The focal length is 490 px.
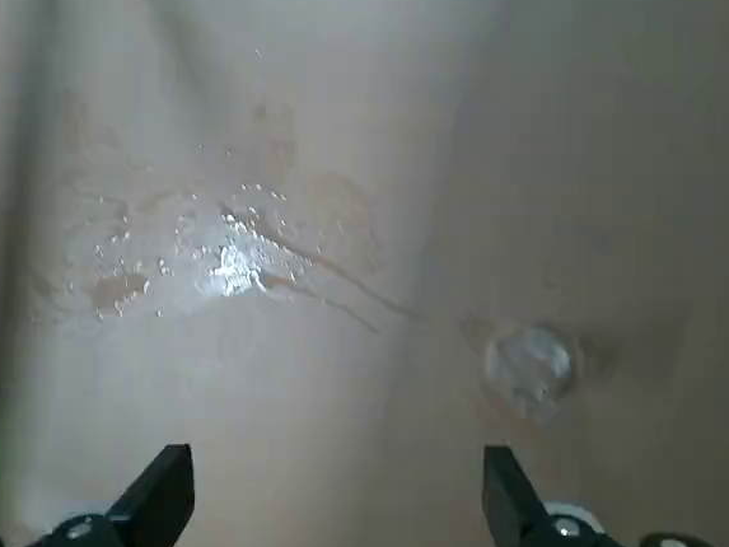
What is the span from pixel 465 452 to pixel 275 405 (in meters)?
0.238

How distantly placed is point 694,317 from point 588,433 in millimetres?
157

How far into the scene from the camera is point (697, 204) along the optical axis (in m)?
0.474

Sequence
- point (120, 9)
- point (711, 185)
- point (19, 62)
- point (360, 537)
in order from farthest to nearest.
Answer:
point (19, 62) → point (120, 9) → point (360, 537) → point (711, 185)

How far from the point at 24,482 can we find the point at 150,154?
54.0cm

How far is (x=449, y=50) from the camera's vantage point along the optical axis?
1.762ft

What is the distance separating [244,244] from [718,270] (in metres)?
0.516

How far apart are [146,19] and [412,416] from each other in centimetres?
60.9

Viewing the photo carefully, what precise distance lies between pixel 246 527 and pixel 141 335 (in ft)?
0.955

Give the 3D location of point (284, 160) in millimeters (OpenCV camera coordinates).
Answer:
(-97, -136, 599)

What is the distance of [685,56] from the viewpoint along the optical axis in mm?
472

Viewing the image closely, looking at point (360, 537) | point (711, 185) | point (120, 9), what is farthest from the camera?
point (120, 9)

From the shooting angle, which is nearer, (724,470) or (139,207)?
(724,470)

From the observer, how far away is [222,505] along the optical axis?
647 mm

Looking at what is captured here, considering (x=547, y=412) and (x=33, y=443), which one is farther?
(x=33, y=443)

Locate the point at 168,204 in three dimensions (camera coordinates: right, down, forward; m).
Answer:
(-0.258, -0.091, 0.650)

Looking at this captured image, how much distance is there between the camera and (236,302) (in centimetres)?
62.7

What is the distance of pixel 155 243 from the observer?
0.658 meters

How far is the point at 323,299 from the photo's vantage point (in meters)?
0.592

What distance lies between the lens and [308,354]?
0.601 meters

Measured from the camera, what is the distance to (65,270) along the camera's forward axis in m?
0.706

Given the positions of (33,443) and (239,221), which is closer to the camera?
(239,221)

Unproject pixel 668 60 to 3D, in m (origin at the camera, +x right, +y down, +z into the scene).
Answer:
(0.297, -0.208, 0.476)
